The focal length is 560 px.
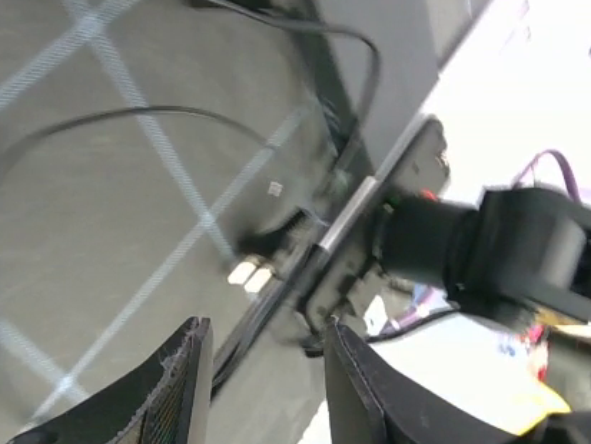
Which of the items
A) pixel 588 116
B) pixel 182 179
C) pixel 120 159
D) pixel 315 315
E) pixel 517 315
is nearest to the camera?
pixel 120 159

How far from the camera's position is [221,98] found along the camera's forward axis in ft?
0.929

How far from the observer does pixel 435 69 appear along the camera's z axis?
15.88 inches

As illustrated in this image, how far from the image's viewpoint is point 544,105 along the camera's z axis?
0.653 meters

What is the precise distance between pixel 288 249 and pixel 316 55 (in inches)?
4.23

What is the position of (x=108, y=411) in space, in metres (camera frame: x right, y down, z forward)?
(-0.028, 0.029, 0.082)

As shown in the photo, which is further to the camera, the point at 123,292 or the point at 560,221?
the point at 560,221

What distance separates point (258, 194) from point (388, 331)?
0.710 feet

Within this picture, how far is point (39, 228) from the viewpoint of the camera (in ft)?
0.719

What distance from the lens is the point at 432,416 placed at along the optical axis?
0.079 meters

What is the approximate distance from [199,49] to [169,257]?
0.100 metres

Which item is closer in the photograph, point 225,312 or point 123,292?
point 123,292

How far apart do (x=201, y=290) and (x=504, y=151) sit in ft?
1.438

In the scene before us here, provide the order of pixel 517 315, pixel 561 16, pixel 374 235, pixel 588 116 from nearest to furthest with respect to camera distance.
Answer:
pixel 517 315, pixel 374 235, pixel 561 16, pixel 588 116

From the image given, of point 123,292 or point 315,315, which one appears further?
point 315,315

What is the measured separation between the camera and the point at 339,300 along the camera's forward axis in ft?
1.299

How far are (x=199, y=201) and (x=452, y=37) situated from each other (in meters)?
0.292

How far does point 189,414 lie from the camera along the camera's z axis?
0.360 feet

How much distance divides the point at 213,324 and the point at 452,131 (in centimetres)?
30.0

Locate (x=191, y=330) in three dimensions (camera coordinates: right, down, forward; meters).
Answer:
(-0.025, 0.026, 0.133)

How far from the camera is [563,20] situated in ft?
1.885

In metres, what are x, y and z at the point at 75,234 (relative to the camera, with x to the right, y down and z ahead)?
(-0.092, 0.005, 0.232)

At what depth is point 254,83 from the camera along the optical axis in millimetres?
299
